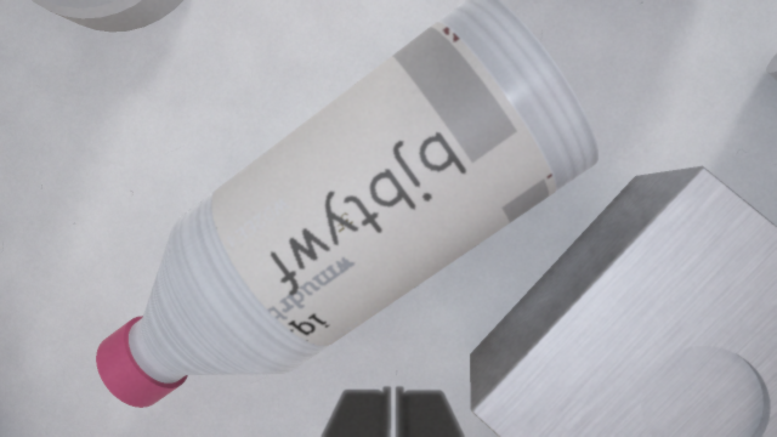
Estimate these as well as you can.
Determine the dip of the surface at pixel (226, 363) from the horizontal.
49°
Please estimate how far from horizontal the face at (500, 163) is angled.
29°
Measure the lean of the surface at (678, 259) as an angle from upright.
90°
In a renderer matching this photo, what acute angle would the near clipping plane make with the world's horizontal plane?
9°
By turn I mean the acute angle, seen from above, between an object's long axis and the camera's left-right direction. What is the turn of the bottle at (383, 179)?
35°
